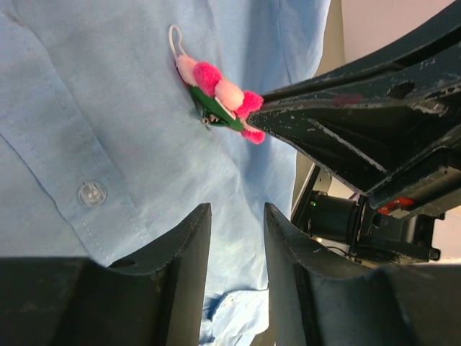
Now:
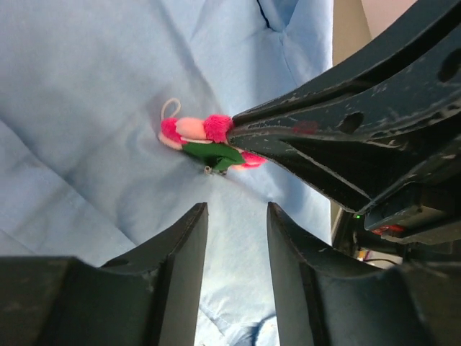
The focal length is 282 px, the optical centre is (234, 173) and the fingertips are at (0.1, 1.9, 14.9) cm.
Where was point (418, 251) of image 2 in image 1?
[370, 237]
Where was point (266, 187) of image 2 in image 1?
[237, 146]
